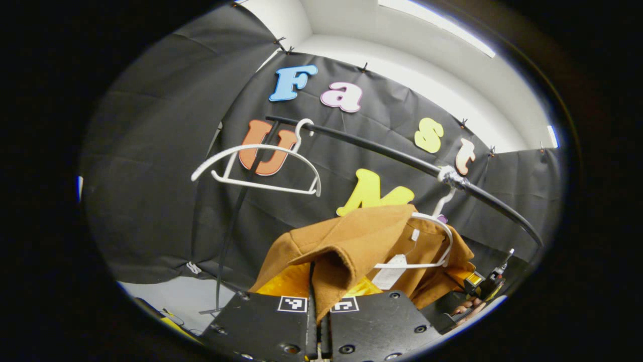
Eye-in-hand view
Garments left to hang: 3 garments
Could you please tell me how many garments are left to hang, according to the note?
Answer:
3 garments
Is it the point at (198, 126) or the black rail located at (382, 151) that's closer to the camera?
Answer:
It looks like the black rail located at (382, 151) is nearer.
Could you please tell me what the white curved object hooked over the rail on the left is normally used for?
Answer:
Hanging up clothes
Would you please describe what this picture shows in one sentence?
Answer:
A fisheye view shows a brown garment and white hangers on a black rail, in front of a dark curtain decorated with colourful letters, with a black gripper at the bottom.
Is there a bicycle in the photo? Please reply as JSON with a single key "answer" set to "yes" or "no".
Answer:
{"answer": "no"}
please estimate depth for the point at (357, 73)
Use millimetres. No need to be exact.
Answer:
Estimated at 788 mm.
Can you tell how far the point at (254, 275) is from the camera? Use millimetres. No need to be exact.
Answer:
Around 836 mm.
